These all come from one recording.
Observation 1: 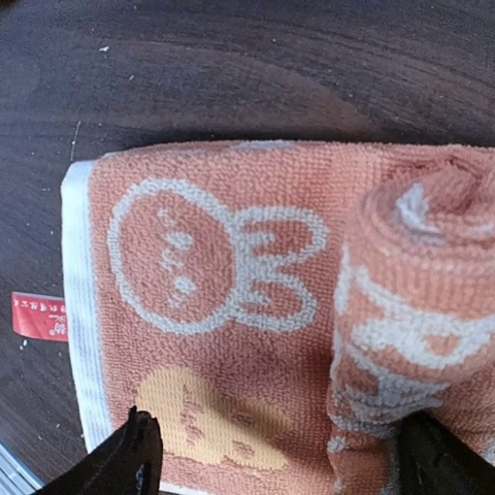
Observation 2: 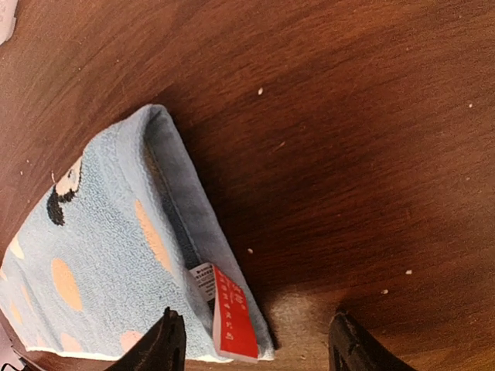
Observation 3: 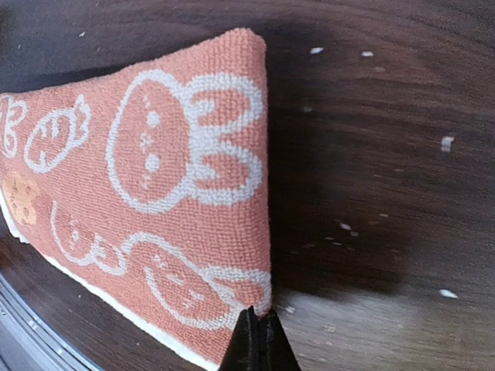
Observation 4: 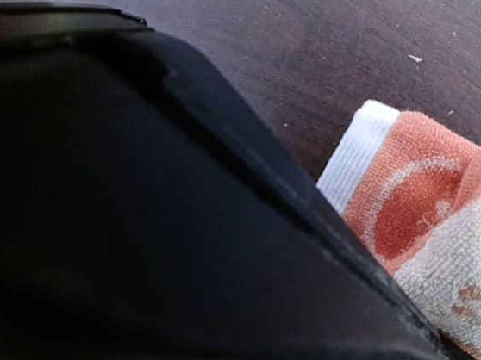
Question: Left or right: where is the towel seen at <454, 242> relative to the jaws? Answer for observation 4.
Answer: Right.

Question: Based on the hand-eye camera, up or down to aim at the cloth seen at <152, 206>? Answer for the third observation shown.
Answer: Up.

